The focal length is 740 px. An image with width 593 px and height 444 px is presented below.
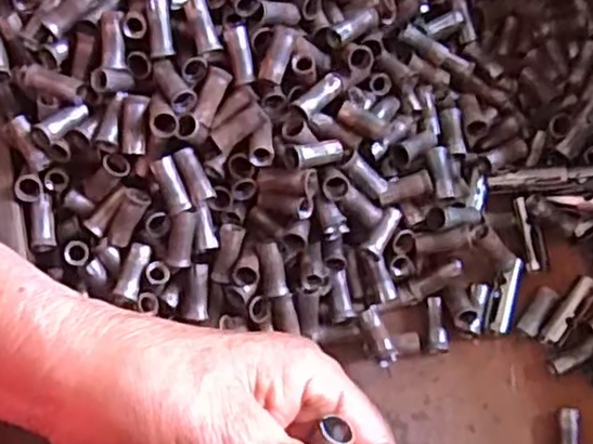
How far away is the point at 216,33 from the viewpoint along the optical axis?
321 millimetres

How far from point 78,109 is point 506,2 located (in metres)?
0.24

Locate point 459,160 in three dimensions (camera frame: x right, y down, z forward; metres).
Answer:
(0.078, -0.030, 0.360)

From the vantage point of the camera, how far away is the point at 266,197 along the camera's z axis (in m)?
0.33

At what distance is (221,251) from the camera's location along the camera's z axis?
1.071 ft

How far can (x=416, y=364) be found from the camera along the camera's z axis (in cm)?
35.1

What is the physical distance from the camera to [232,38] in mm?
315

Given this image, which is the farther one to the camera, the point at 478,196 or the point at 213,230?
the point at 478,196

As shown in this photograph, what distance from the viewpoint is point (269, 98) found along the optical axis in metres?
0.32

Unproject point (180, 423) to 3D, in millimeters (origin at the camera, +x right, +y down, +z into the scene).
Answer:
(-35, 60, 224)

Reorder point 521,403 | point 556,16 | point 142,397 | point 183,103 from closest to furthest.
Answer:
point 142,397 → point 183,103 → point 521,403 → point 556,16

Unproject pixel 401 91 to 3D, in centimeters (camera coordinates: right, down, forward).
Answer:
(4.9, -6.1, 34.9)

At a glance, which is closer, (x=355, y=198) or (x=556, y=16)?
(x=355, y=198)

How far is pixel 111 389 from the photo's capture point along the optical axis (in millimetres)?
228

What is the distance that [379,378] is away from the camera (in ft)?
1.15

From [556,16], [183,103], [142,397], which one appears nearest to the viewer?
[142,397]

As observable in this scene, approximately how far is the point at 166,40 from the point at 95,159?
0.201 feet

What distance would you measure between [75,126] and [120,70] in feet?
0.10

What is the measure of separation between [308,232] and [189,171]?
5.8cm

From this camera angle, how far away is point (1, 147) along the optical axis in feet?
1.09

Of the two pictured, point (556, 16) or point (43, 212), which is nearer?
point (43, 212)

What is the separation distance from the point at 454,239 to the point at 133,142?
0.15 meters
